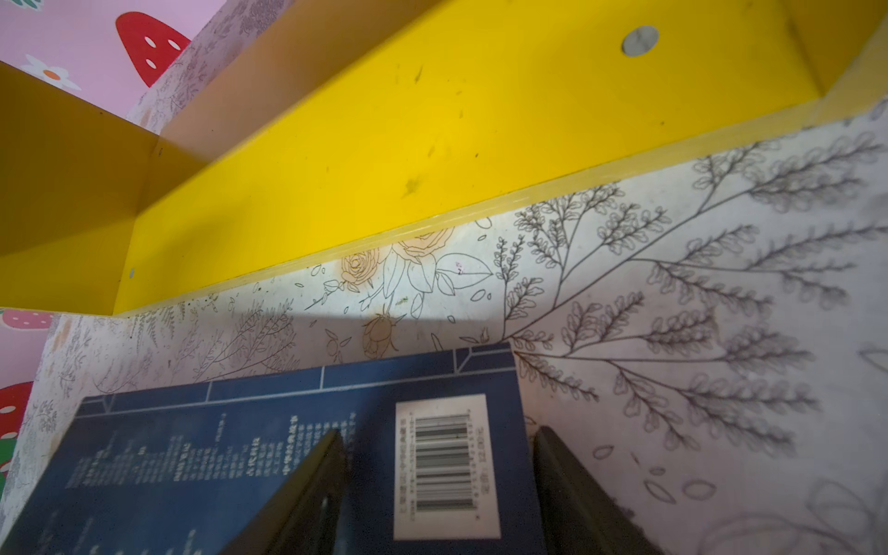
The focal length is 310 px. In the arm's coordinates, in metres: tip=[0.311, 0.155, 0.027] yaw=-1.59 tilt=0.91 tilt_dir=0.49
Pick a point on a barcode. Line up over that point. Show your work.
Barcode: pixel (444, 461)
Where the gripper would land: (435, 448)
Offset right in the picture ≈ 0.005 m
Offset up in the picture ≈ -0.003 m
Picture right, in the arm's axes = (cos(yaw), sin(yaw)) = (cos(-1.59), sin(-1.59)) = (-0.019, -1.000)
Picture up, in the arm's axes = (-sin(yaw), cos(yaw)) = (1.000, -0.019)
Move = offset right × picture right + offset up × picture up = 0.005 × (-0.019, -1.000) + (-0.003) × (1.000, -0.019) = (-0.003, -0.005) m
Target = tip + move = (0.311, 0.155) + (-0.003, -0.005) = (0.308, 0.150) m
Length of the move = √((-0.003)² + (-0.005)²) = 0.006 m
Lined up before moving (within 0.02 m)? 0.006 < 0.02, so yes
